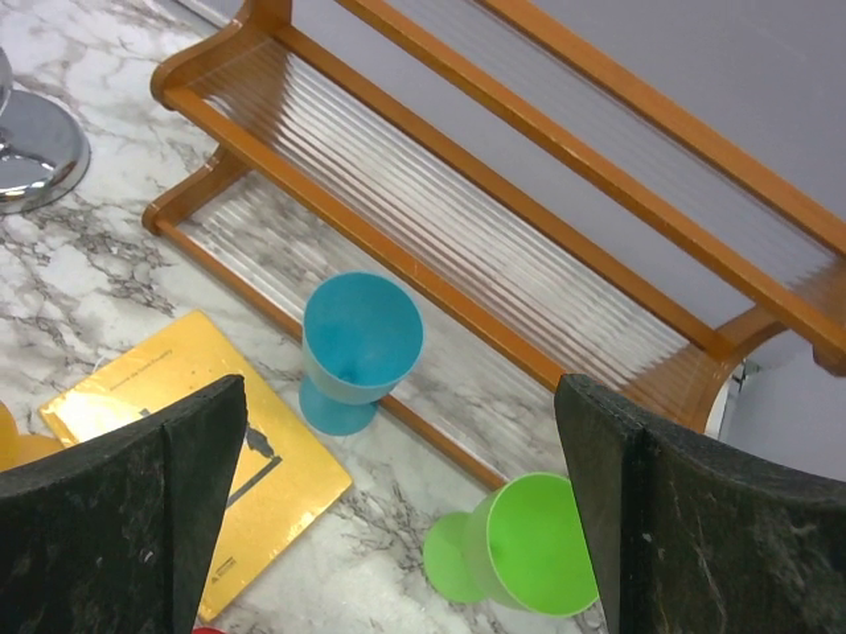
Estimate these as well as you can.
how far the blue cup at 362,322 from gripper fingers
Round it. approximately 25 cm
